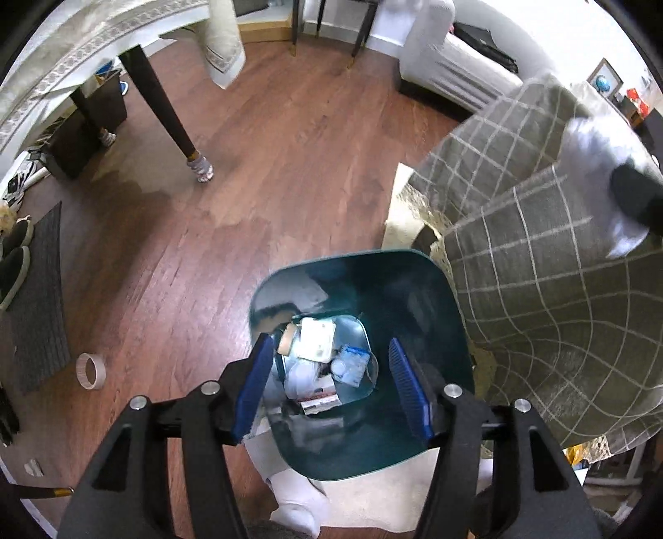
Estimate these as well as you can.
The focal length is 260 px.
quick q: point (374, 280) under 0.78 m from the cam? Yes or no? Yes.
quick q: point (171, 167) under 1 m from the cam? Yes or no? Yes.
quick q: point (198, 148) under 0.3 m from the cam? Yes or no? No.
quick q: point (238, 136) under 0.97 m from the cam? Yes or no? Yes.
